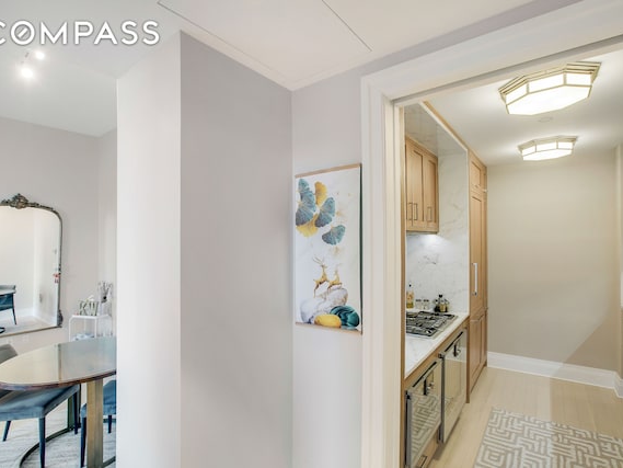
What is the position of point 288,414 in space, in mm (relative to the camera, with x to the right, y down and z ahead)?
(-121, 952, 1674)

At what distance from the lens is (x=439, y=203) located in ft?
10.7

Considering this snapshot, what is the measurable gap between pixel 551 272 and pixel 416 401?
124 inches

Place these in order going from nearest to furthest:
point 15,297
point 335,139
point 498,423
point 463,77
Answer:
point 463,77 → point 335,139 → point 498,423 → point 15,297

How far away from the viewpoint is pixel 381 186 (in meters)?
1.39

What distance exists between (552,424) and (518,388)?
736mm

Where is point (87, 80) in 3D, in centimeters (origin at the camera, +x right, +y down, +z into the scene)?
(-195, -133, 277)

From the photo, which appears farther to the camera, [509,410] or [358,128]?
[509,410]

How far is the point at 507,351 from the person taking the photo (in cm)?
407

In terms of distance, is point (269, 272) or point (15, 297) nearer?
point (269, 272)

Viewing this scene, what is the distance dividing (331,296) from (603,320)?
12.6 feet

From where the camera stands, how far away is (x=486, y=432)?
268 cm

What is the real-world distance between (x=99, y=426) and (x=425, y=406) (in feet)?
6.44

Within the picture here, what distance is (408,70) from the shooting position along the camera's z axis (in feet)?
4.33

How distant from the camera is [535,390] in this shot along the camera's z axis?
3462 millimetres

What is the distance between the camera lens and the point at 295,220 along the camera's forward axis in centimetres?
169

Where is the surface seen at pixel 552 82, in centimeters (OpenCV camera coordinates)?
(138, -86, 181)

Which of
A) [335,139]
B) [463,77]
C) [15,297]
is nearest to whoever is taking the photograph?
[463,77]

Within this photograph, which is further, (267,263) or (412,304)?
(412,304)

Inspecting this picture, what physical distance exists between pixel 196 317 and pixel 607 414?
12.8ft

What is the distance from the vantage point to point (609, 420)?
113 inches

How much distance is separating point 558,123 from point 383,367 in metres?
2.58

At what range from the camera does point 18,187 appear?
12.2 ft
